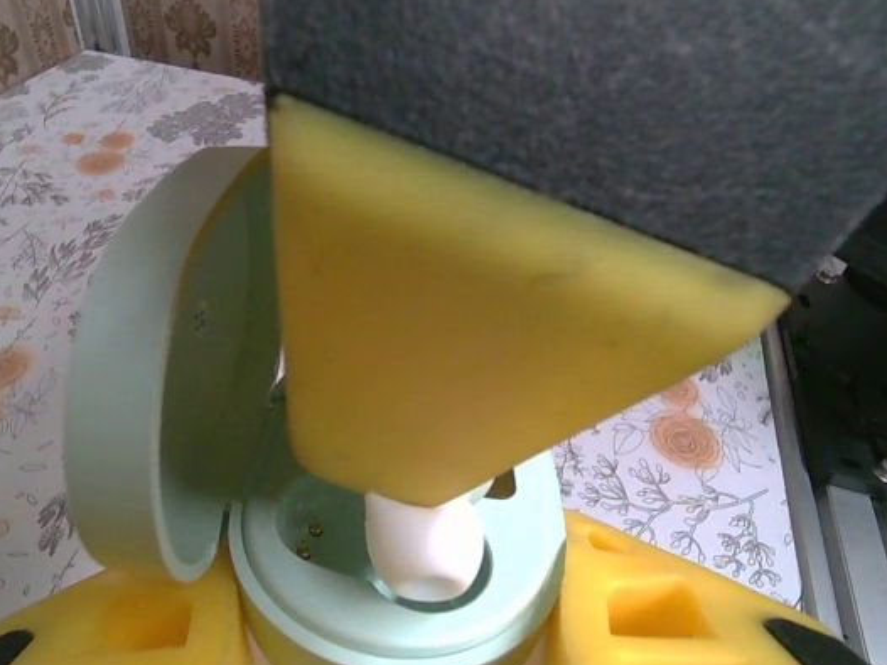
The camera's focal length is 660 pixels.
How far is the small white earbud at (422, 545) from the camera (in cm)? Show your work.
Physical size: about 1.2 cm
Edge pixels: (368, 551), (484, 540)
Apparent size = sqrt((484 - 368)^2 + (551 - 540)^2) = 117 px
Depth = focal length * physical size / apparent size = 660 * 1.2 / 117 = 6.8 cm
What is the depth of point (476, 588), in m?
0.07
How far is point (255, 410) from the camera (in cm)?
8.9
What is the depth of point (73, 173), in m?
0.55
